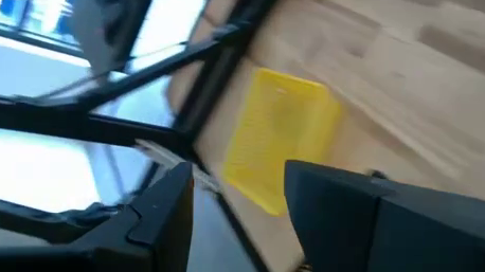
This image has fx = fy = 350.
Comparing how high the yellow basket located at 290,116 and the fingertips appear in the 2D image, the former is higher.
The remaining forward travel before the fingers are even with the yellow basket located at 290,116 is 32 centimetres.
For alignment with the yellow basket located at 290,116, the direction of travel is right.
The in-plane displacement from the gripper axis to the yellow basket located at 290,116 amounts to 9 centimetres to the right and 10 centimetres down.
